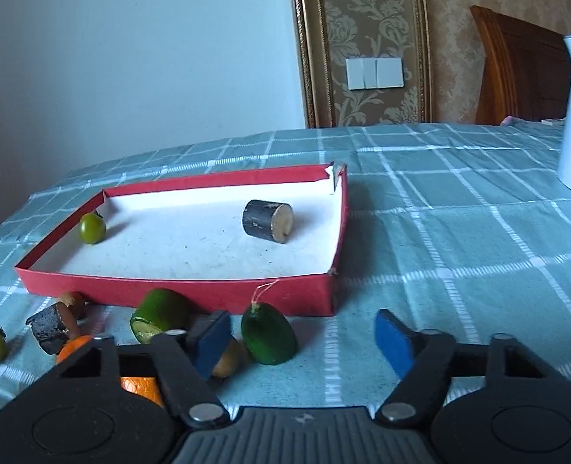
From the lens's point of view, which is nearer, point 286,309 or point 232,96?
point 286,309

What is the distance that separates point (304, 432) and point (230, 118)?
3.003 ft

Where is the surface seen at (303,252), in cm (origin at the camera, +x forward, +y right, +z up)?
(26.8, 1.5, -1.7)

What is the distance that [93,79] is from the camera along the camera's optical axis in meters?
0.743

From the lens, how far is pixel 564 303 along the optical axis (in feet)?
0.550

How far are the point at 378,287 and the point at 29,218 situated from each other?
1.984ft

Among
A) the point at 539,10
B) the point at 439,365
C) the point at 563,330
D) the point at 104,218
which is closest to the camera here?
the point at 439,365

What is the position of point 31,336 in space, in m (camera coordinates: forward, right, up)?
(0.211, -0.223, -0.089)

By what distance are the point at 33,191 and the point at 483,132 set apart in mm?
1264

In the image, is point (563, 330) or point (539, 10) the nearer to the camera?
point (563, 330)

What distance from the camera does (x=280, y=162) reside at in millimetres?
481

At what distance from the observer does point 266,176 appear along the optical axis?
14.15 inches

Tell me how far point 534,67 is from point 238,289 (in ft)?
4.219

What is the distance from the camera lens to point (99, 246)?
12.74 inches

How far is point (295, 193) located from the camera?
0.358m

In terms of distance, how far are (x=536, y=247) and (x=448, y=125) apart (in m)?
0.436

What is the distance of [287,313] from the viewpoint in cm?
20.6

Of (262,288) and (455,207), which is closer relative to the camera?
(262,288)

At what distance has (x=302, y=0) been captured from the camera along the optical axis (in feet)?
2.225

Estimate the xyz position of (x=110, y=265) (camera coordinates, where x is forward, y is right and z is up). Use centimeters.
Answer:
(28.8, -17.2, -3.2)

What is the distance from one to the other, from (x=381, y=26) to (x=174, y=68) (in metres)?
0.580

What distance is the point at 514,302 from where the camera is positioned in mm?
182

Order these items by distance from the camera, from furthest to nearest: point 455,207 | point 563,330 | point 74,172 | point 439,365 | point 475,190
1. point 74,172
2. point 475,190
3. point 455,207
4. point 563,330
5. point 439,365
